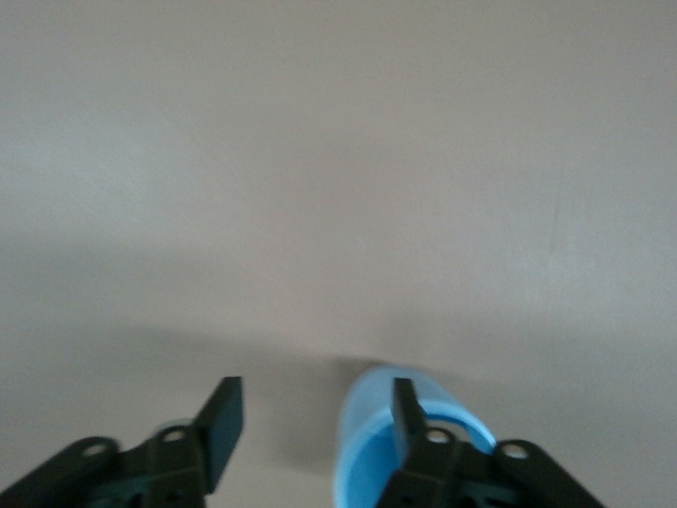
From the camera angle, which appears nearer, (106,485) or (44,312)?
(106,485)

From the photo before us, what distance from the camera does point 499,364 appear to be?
11.04 inches

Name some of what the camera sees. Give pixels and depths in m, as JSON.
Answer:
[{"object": "blue cup", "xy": [365, 466], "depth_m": 0.197}]

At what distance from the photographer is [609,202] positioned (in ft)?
0.931

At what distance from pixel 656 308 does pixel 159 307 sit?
34.2cm

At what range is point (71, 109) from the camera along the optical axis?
27.0 centimetres

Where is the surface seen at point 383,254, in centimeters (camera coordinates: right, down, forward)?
(2.8, -0.3, 27.8)

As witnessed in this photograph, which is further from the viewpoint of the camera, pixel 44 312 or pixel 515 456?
pixel 44 312

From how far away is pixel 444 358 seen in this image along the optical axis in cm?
27.9

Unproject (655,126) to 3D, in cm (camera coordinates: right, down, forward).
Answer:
(22.0, -9.3, 28.5)

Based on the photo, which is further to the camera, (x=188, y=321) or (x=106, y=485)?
(x=188, y=321)

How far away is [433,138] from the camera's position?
0.916 ft

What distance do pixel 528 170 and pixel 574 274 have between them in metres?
0.079

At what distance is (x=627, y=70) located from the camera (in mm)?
284

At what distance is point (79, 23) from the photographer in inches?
10.64

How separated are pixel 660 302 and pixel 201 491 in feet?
1.054

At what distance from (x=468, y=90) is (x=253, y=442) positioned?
0.280 m

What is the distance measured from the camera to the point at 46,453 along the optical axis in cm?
26.9
